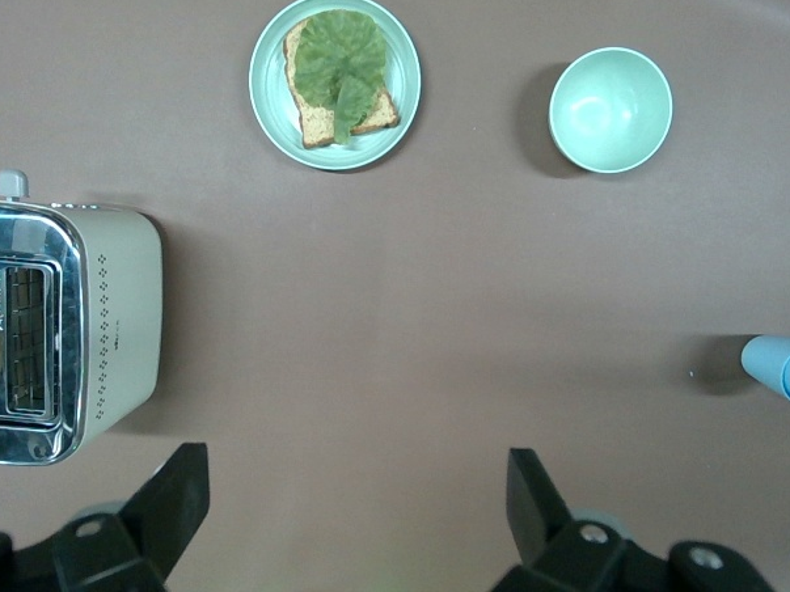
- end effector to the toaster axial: 29.8 cm
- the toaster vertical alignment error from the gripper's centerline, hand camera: up: 4.2 cm
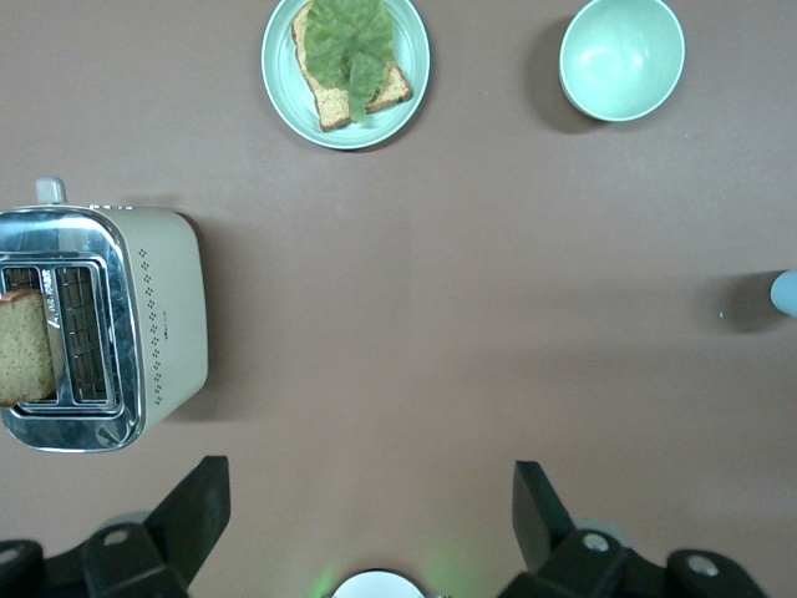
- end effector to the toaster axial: 30.1 cm
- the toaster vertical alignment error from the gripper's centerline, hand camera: up: 6.8 cm
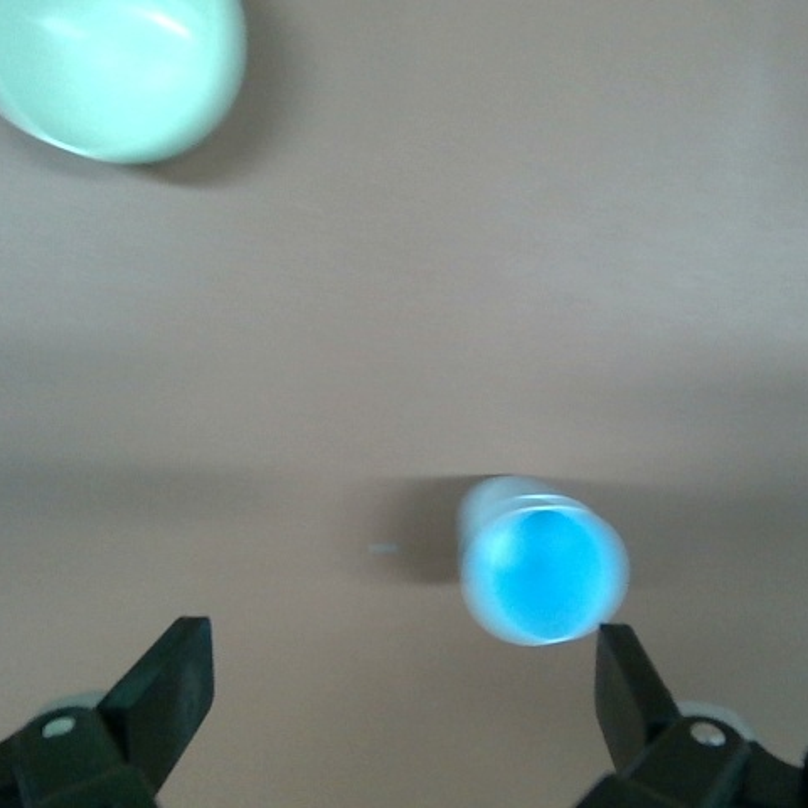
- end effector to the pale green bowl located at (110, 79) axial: 23.4 cm
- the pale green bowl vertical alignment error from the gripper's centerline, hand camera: up: 23.6 cm
